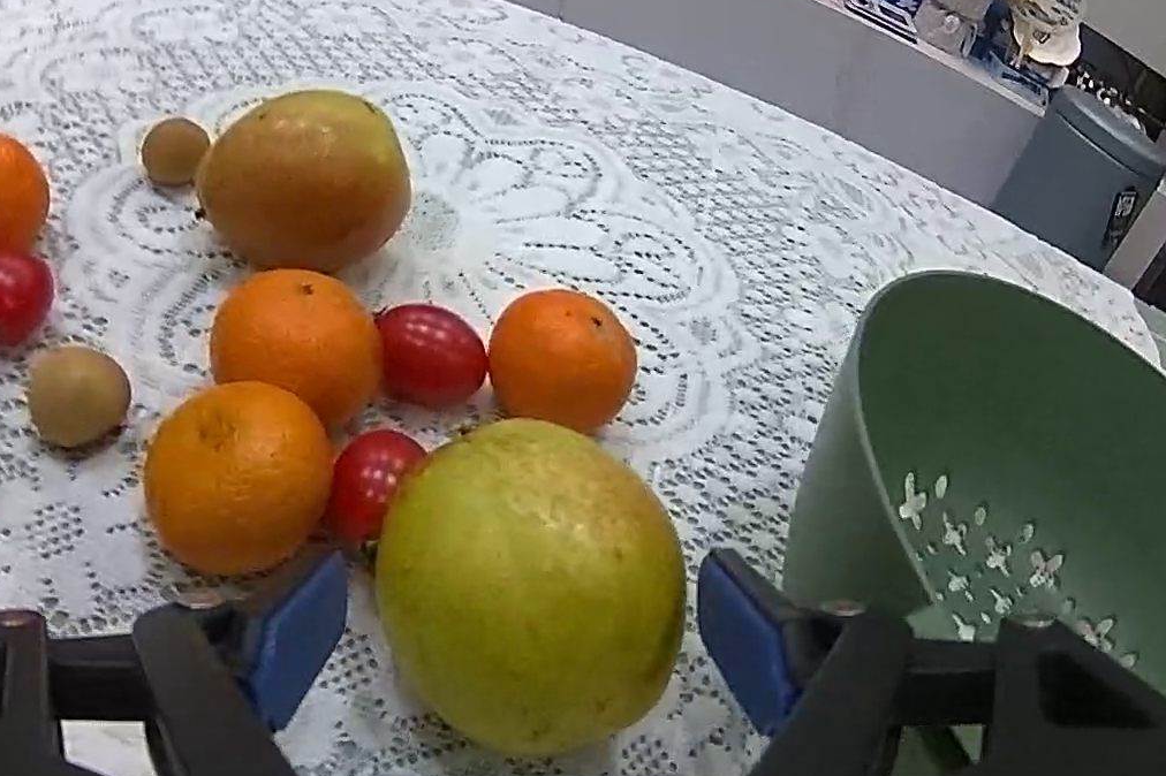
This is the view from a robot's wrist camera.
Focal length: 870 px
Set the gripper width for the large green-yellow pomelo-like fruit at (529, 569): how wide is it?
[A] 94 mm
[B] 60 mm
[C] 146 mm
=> [B] 60 mm
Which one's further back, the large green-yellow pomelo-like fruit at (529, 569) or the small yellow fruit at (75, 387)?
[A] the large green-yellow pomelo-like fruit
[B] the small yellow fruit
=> [B] the small yellow fruit
